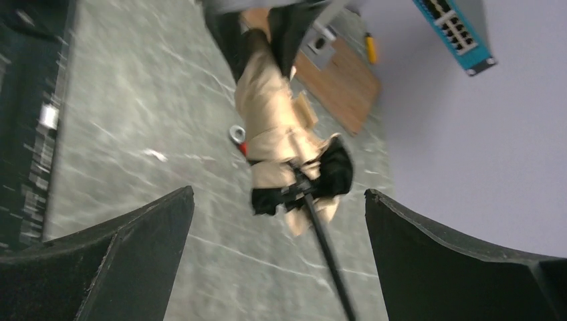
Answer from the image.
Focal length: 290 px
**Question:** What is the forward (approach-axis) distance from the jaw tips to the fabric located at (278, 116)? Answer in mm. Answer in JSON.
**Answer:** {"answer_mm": 91}

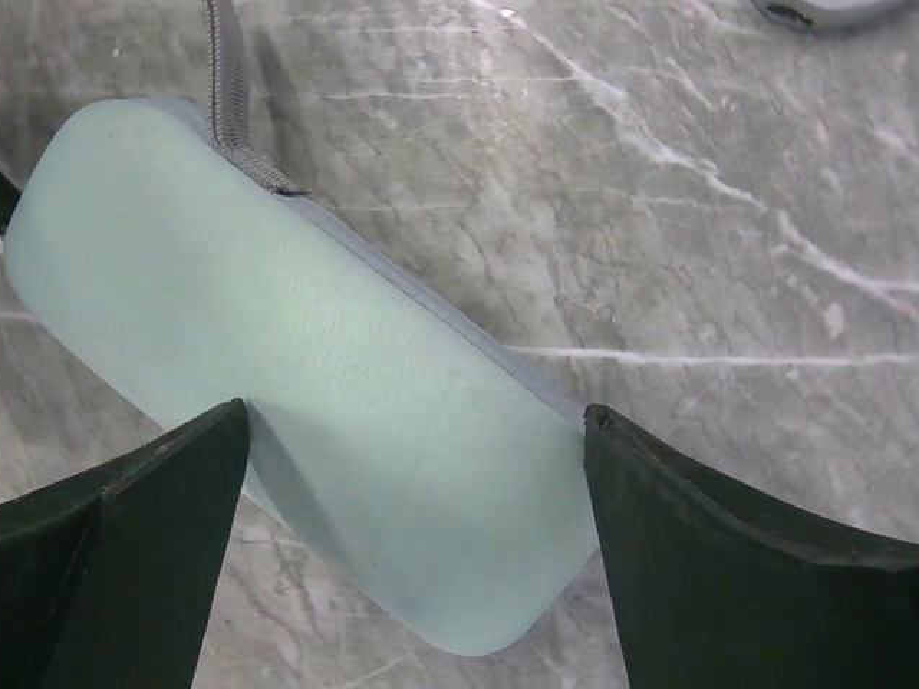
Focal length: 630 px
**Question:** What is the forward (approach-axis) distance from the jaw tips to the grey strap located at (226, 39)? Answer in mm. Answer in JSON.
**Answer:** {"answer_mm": 101}

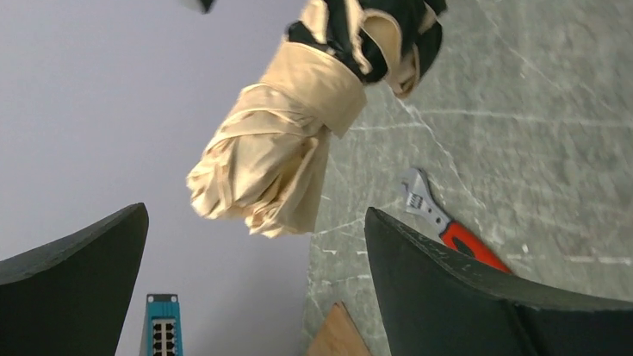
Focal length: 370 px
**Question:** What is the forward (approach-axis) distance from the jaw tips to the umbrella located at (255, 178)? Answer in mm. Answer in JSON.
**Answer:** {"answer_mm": 31}

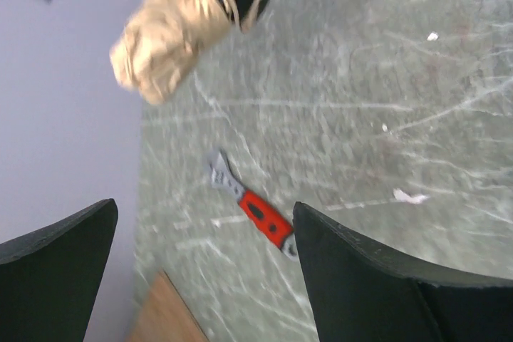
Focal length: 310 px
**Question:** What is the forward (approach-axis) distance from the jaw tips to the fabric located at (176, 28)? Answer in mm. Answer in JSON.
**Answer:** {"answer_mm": 183}

